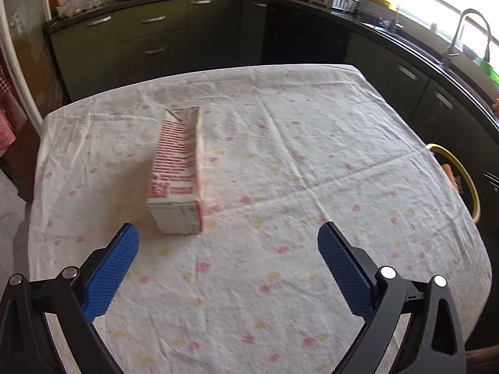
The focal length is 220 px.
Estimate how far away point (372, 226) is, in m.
0.188
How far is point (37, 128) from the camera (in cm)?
62.3
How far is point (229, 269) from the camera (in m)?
0.164
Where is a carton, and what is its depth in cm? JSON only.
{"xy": [174, 198], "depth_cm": 14.6}
